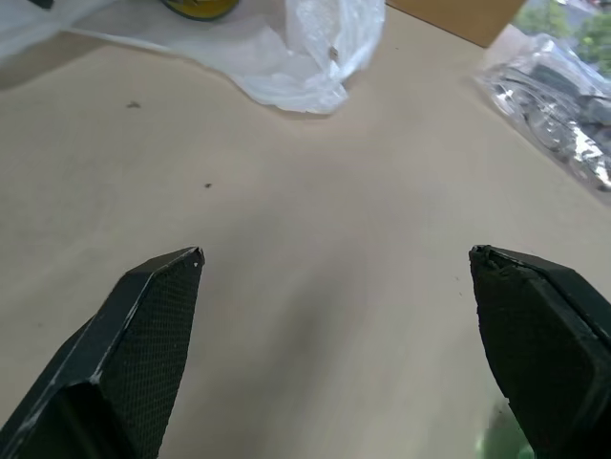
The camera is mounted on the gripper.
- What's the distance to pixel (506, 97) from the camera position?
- 39.2 centimeters
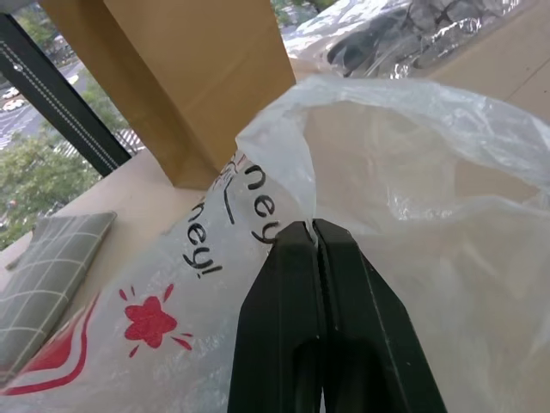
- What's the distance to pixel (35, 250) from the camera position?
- 40.6 centimeters
